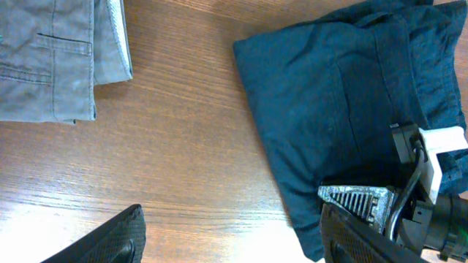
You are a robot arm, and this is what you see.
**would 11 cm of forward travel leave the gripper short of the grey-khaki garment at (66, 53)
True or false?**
true

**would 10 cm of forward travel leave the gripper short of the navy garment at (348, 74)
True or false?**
true

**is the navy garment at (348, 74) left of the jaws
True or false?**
false

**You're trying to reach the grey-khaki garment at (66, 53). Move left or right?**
left

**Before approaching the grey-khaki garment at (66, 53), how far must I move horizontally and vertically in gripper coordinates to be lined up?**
left by 16.1 cm / up by 4.1 cm

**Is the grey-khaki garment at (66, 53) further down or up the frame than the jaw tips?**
up

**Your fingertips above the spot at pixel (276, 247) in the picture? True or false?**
true

